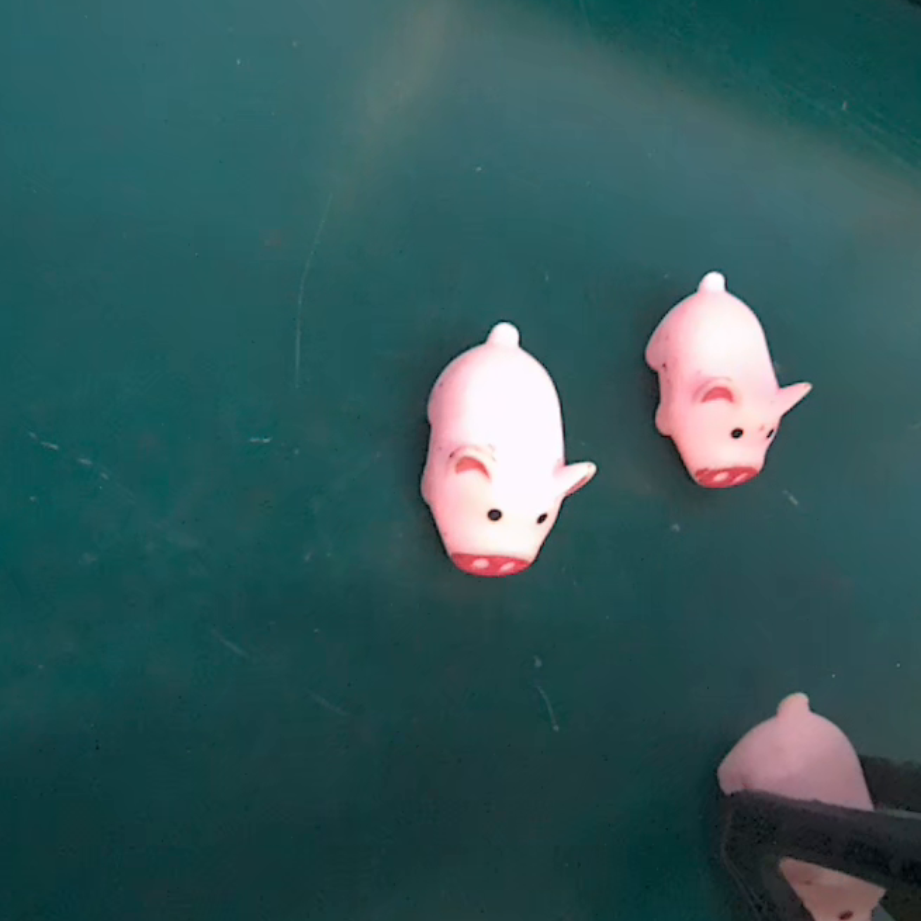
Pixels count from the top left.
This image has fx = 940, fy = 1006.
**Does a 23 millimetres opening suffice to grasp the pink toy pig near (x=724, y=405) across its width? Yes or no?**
No.

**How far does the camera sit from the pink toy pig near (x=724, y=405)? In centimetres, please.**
23.6 centimetres.

